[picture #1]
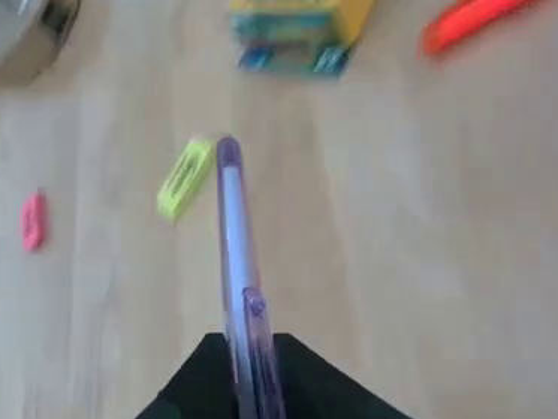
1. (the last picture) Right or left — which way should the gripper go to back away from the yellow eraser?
right
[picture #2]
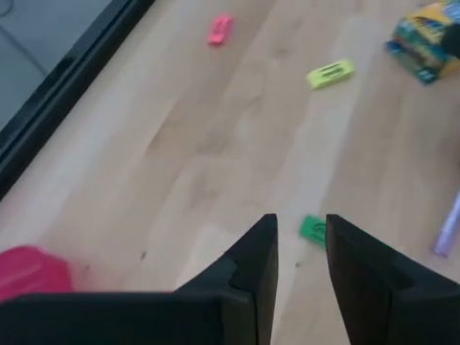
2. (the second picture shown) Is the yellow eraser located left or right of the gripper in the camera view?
right
